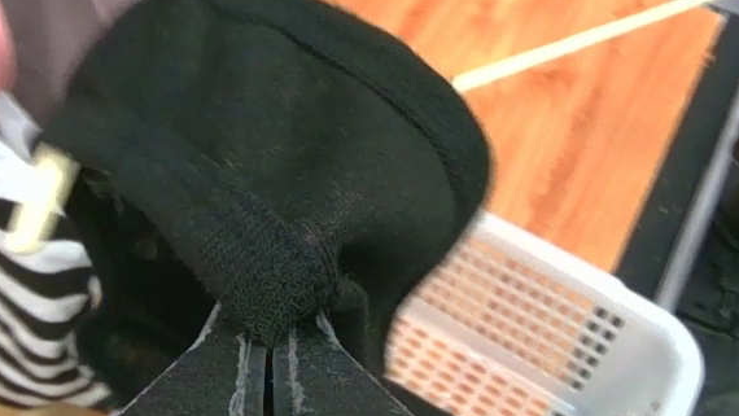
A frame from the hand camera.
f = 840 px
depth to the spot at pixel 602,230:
69.7 cm
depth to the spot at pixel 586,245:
68.8 cm
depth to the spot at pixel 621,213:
70.7 cm
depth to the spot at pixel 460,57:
79.5 cm
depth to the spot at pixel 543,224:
69.6 cm
